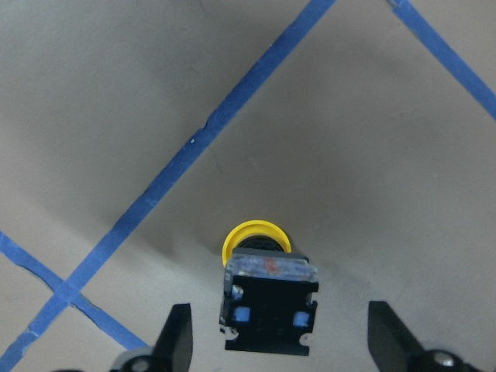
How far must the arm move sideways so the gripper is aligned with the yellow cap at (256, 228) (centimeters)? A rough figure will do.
1 cm left

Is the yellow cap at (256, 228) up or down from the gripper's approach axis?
up

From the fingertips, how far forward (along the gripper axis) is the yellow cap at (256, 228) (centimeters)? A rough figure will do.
approx. 4 cm

